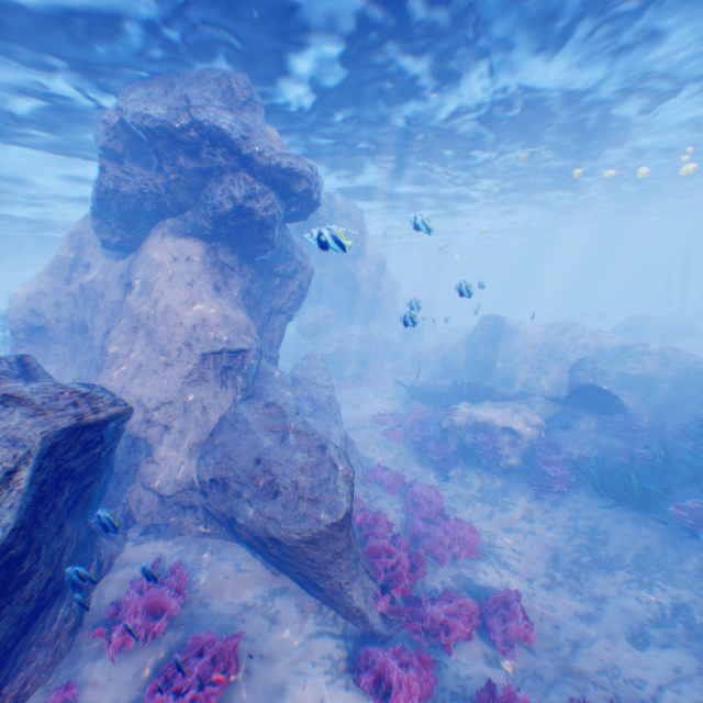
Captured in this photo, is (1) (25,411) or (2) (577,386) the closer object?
(1) (25,411)

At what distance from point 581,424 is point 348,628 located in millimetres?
12062

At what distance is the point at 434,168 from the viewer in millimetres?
20047

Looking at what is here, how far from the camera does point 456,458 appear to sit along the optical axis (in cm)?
1516

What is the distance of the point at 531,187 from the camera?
85.9 feet

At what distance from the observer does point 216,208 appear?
32.2 feet

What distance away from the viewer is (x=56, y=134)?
12.7 metres

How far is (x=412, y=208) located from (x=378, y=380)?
15122mm

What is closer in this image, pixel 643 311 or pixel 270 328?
pixel 270 328

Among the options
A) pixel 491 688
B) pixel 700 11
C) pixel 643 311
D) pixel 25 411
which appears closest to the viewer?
pixel 25 411

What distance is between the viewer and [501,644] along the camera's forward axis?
678 centimetres

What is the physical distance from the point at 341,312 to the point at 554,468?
66.0 ft

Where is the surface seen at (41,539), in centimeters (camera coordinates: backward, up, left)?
(-463, -248, 409)

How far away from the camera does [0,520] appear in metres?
3.78

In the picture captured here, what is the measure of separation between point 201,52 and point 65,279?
9.17 meters

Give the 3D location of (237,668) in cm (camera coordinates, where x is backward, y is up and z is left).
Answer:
(-518, -467, 167)

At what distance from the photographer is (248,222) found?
33.7 feet

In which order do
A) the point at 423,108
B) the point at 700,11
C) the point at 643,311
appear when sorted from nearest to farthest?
the point at 700,11
the point at 423,108
the point at 643,311

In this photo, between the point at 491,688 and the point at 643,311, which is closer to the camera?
the point at 491,688

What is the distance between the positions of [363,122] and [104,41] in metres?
8.47

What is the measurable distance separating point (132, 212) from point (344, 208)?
634 inches

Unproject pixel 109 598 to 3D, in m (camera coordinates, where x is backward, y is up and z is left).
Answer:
(-6.11, -4.29, 4.21)

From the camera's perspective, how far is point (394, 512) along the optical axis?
11.4m
